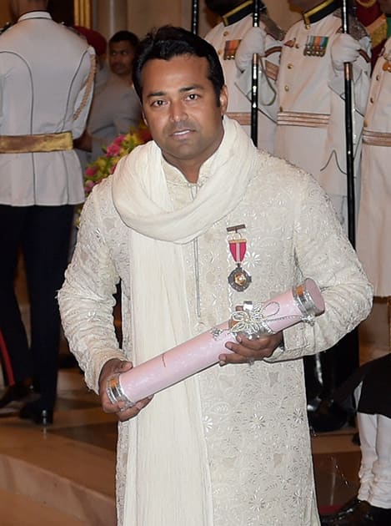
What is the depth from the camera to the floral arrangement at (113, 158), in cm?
747.0
